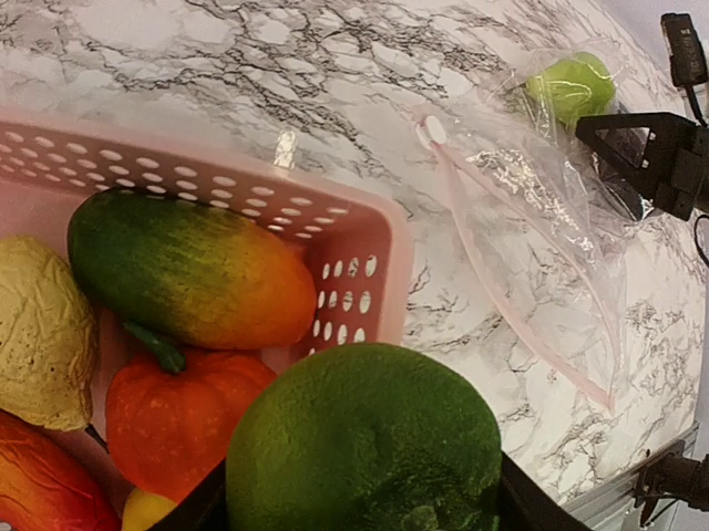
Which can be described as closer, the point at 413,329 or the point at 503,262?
the point at 413,329

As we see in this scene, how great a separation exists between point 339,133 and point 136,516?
9.31 inches

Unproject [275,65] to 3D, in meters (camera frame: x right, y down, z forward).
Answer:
(-0.054, -0.130, 0.206)

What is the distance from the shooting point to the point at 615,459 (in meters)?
0.345

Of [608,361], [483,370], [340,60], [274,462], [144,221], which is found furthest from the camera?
[608,361]

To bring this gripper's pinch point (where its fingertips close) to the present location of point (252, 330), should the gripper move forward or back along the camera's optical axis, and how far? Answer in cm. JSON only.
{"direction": "forward", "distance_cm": 4.8}

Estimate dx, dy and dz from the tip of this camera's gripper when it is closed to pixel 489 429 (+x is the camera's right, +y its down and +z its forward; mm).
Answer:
(27, -19, -19)

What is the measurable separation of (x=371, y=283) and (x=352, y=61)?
0.171 metres

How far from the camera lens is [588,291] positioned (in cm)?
31.8

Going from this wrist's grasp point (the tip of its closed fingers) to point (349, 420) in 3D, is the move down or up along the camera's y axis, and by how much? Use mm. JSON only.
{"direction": "up", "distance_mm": 25}

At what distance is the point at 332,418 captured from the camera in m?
0.066

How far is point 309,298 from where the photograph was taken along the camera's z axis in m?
0.156

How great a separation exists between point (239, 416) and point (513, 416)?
22.9 centimetres

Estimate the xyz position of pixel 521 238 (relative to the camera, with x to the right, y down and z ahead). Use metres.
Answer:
(0.128, -0.028, 0.280)

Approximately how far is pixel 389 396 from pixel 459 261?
195 millimetres

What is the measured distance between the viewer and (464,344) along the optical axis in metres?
0.251

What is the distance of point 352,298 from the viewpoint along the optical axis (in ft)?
0.511

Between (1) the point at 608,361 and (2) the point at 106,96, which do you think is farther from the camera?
(1) the point at 608,361

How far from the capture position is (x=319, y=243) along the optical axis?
18.4cm

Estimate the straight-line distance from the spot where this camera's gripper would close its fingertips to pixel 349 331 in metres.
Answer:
0.067

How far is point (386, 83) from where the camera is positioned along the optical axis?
23.7cm

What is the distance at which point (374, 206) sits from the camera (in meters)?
0.135

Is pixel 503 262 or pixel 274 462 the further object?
pixel 503 262

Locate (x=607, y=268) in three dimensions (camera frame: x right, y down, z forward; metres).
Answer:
(0.259, -0.005, 0.335)

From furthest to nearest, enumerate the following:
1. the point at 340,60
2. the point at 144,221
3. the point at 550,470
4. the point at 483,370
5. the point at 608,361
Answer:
the point at 608,361 → the point at 550,470 → the point at 483,370 → the point at 340,60 → the point at 144,221

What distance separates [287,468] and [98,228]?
0.120 metres

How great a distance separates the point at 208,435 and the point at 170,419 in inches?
0.57
